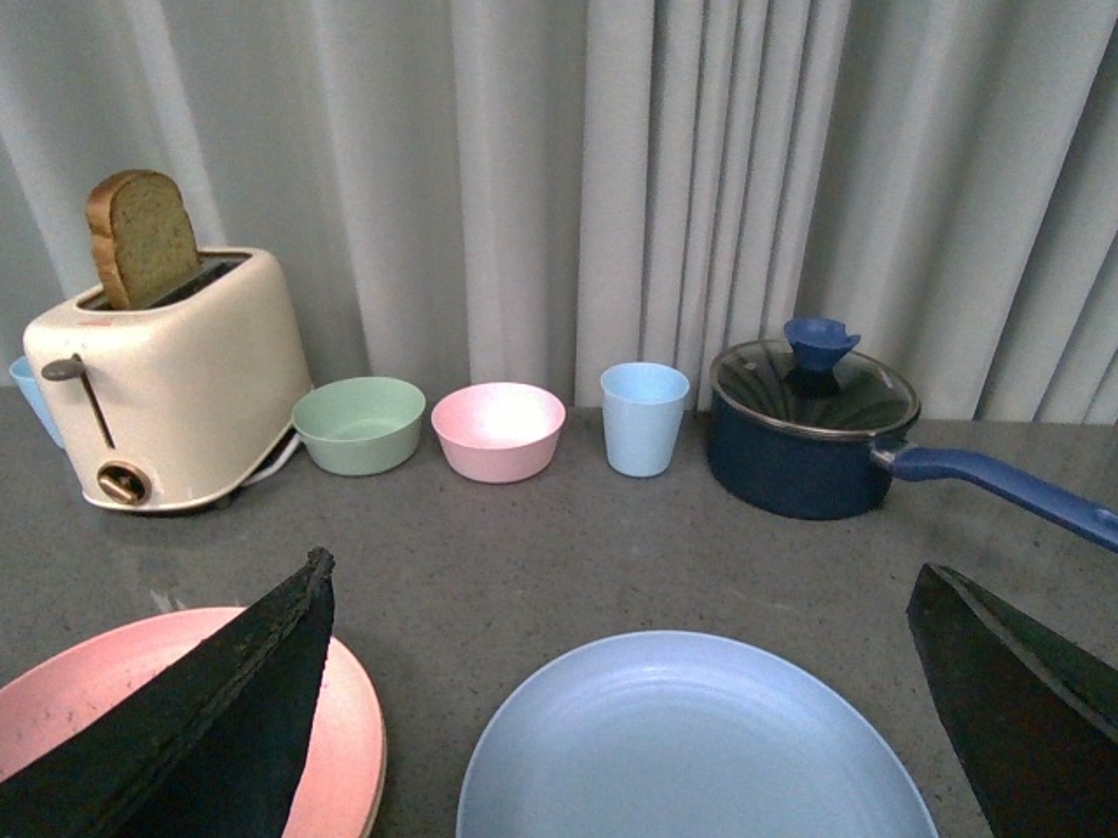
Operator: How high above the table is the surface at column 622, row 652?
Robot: 2.1 centimetres
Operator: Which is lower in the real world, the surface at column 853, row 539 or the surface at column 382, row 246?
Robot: the surface at column 853, row 539
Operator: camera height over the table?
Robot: 34.6 centimetres
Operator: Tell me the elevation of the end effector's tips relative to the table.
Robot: 27.5 centimetres
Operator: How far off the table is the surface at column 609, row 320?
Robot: 9.8 centimetres
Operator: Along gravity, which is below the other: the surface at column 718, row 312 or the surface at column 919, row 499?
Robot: the surface at column 919, row 499
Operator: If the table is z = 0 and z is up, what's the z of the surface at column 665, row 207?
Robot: 20.3 centimetres
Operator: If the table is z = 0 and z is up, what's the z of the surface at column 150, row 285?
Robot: 15.7 centimetres
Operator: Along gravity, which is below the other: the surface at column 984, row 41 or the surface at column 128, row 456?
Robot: the surface at column 128, row 456
